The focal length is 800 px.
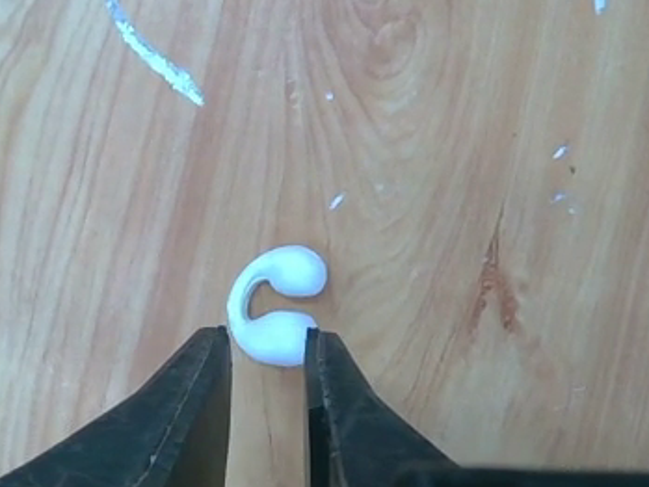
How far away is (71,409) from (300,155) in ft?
0.272

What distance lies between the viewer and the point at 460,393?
0.194 metres

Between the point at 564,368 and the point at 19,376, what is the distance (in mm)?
132

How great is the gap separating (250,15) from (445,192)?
0.205 ft

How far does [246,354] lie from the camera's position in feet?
0.625

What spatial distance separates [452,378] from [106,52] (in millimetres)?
114

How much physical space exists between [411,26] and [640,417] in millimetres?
109

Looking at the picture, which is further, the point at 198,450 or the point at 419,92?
the point at 419,92

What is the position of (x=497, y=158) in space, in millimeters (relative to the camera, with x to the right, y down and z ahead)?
(41, -20, 192)

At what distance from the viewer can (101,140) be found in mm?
189

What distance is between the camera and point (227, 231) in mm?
191

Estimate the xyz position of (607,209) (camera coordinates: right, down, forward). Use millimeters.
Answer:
(67, -8, 194)

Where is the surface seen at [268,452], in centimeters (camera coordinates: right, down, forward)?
(-1.4, 5.1, 19.3)

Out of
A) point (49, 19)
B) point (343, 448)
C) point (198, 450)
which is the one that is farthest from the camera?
point (49, 19)

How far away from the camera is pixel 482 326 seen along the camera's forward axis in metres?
0.194

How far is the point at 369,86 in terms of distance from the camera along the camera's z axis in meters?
0.191

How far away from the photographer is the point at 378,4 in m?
0.190

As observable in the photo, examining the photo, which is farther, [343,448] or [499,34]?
[499,34]

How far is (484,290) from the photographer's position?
0.193 meters

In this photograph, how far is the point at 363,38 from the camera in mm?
190

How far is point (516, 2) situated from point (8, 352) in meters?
0.148

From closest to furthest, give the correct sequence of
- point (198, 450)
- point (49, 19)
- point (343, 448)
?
1. point (343, 448)
2. point (198, 450)
3. point (49, 19)
